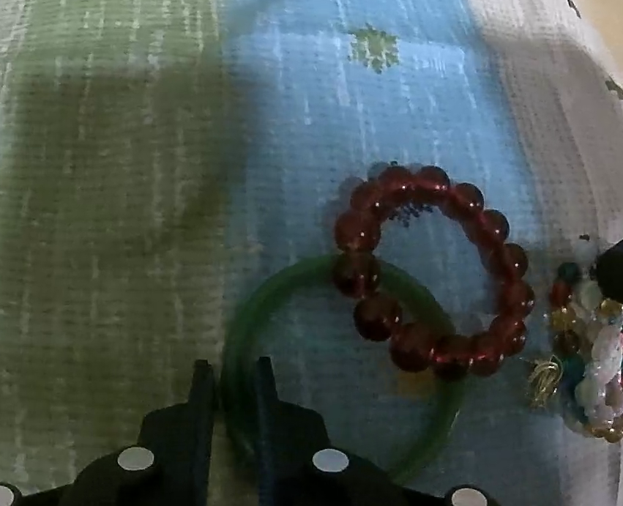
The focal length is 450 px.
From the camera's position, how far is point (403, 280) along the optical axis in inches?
5.42

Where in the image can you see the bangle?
(439, 427)

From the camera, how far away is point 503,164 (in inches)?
6.26

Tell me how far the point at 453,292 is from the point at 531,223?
0.045 metres

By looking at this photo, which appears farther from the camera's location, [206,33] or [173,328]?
[206,33]

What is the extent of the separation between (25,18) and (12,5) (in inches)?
0.59

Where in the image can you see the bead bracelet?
[432,269]

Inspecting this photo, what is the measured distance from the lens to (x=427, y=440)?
0.416ft

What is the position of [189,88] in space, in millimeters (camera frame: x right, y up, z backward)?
(-40, 57, -144)

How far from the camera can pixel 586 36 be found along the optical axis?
0.199 meters

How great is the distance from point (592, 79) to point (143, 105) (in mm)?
214

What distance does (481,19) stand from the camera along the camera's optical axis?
0.595ft

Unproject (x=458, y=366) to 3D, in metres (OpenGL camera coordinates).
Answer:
(0.046, -0.034, -0.129)

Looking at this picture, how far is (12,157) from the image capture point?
0.123m

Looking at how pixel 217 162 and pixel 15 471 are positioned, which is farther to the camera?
pixel 217 162

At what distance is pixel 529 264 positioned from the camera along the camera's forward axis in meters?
0.150

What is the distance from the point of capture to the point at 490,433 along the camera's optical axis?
13.2cm

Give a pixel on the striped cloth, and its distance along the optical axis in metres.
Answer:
[92,89], 0.137 metres

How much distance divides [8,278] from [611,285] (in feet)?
0.671

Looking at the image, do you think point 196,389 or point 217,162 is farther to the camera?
point 217,162
